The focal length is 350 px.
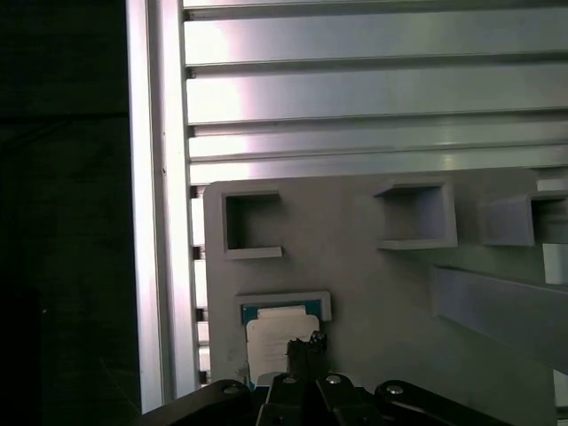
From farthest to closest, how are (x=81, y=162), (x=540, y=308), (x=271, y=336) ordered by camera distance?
(x=81, y=162) → (x=271, y=336) → (x=540, y=308)

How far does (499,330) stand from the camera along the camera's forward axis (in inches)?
6.27

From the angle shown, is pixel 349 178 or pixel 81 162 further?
pixel 81 162

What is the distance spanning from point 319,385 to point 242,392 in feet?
0.084

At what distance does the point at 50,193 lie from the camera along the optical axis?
3.492 ft

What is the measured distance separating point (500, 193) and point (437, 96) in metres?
0.077

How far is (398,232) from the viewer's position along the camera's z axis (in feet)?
0.736

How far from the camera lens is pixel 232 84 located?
23.3cm

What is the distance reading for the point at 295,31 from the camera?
23.5 centimetres

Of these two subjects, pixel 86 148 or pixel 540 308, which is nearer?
pixel 540 308

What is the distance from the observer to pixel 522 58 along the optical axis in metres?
0.240

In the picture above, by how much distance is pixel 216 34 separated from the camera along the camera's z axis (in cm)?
23.4

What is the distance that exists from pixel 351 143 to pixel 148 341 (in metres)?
0.184

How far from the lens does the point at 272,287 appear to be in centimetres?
22.2

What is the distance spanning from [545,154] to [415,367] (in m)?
0.168

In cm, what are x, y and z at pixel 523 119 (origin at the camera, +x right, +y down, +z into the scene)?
(16.4, -6.7, 23.8)

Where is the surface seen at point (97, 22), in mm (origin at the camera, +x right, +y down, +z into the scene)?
(-579, -609, 1084)

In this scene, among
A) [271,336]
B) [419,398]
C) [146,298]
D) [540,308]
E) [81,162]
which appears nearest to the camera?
[419,398]

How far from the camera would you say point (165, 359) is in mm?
225

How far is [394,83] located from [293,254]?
0.436ft

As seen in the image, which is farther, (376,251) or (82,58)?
(82,58)

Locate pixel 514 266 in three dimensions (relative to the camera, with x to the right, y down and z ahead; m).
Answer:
(0.151, 0.032, 0.227)

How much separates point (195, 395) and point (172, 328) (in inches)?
5.20
